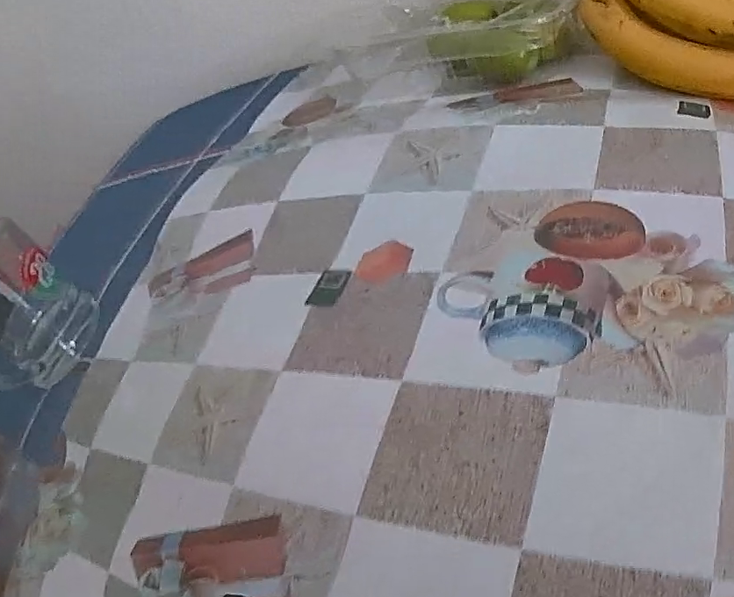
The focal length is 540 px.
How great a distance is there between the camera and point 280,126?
46.6 cm

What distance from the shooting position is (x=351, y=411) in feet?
0.76

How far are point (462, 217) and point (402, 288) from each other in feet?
0.18

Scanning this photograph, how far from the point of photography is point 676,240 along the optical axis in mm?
223

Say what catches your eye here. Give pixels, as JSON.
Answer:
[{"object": "clear holder", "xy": [22, 334]}]

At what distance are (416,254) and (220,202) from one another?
18.9 cm

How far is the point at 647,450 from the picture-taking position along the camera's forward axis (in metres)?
0.17

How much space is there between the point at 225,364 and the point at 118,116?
2.059ft

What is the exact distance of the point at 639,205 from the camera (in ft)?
0.80

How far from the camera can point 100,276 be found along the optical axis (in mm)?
444

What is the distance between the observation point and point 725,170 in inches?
9.36

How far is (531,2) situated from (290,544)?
0.40m

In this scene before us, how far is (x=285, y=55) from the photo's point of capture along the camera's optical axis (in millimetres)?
575

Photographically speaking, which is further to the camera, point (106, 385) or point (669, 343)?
point (106, 385)

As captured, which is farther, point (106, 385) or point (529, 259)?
point (106, 385)

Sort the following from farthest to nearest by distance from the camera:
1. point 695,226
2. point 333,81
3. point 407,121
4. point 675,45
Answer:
1. point 333,81
2. point 407,121
3. point 675,45
4. point 695,226

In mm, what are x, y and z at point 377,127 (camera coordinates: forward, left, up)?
(383, -3, 126)

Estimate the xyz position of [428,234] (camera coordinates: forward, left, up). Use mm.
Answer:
(287, -31, 34)
